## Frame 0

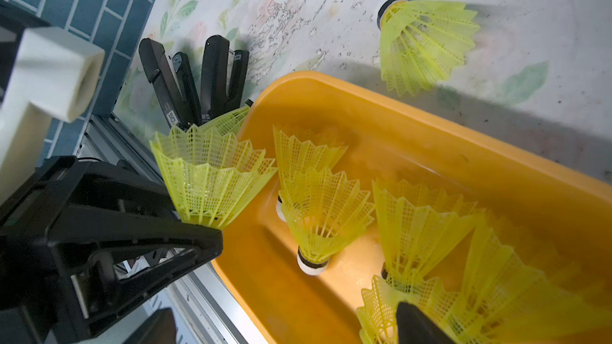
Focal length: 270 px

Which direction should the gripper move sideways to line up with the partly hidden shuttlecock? right
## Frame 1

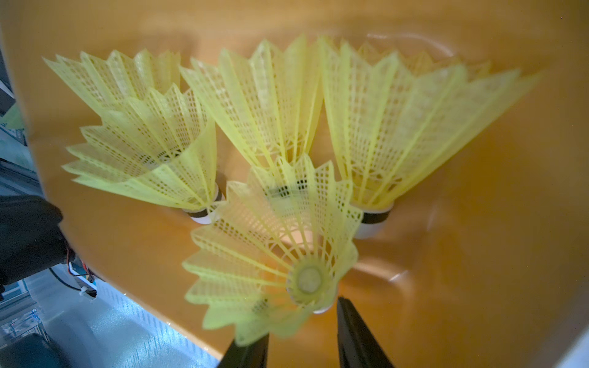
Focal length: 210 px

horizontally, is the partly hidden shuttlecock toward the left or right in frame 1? left
